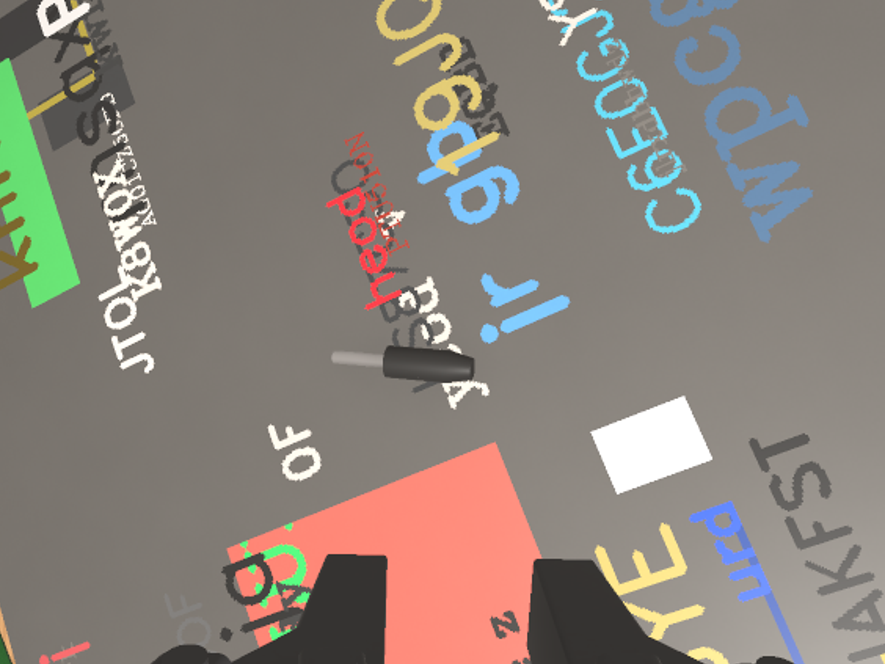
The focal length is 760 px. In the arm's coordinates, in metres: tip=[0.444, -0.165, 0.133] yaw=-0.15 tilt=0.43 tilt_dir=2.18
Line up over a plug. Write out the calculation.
Plug: at (413, 363)
Going straight down, the gripper lands at: (546, 509)
Offset right in the image ≈ -0.038 m
Offset up in the image ≈ 0.042 m
Image right, in the arm's axes = (cos(yaw), sin(yaw)) = (cos(-0.15), sin(-0.15)) = (0.989, -0.149)
Image up, in the arm's axes = (-sin(yaw), cos(yaw)) = (0.149, 0.989)
Move = offset right * image right + offset up * image up = -0.038 * (0.989, -0.149) + 0.042 * (0.149, 0.989) = (-0.031, 0.047) m
Goal = tip + move = (0.444, -0.165) + (-0.031, 0.047) = (0.413, -0.118) m
Distance to move = sqrt((-0.031)^2 + 0.047^2) = 0.056 m
Lined up to begin with (within 0.02 m)? 0.056 >= 0.02, so no
